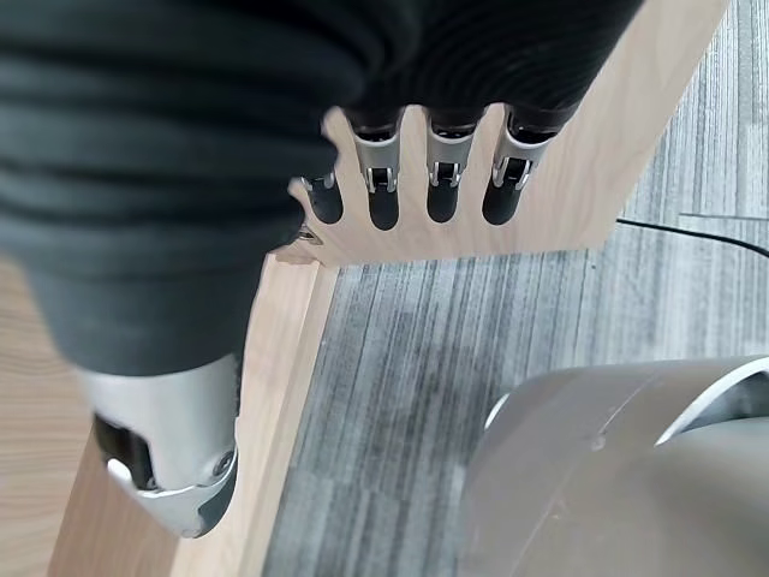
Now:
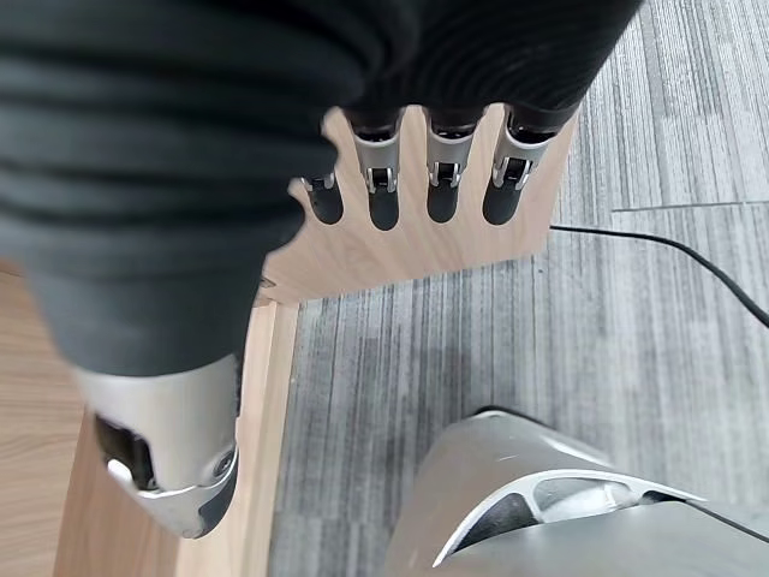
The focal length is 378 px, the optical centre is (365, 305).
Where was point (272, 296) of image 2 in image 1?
[316, 255]
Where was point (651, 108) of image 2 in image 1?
[738, 112]
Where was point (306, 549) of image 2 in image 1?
[316, 507]
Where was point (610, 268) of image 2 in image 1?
[669, 273]
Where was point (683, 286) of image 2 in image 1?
[745, 303]
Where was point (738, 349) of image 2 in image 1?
out of view
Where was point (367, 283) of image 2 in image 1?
[411, 255]
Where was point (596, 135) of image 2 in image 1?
[674, 132]
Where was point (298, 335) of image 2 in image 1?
[333, 301]
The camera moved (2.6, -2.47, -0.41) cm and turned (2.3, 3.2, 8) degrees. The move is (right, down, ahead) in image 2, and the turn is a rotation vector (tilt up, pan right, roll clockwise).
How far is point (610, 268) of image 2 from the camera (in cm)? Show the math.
In image 1: (669, 273)
Lens distortion: small
Without the rotation = (669, 273) rotated by (-2.3, -3.2, -8) degrees = (629, 251)
Disparity in x = 629 - 610 = 19 px
Pixels from centre = 629 - 365 = 264 px
Depth = (focal length × move right - pixels from centre × move ahead) / disparity = (378 × 2.6 - 264 × (-0.41)) / 19 = (982.8 - (-108.24)) / 19 = 1091.04 / 19 = 57.4 cm
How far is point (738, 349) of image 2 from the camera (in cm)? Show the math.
In image 1: out of view, so can't triangulate
Depth ≈ 49.9 cm
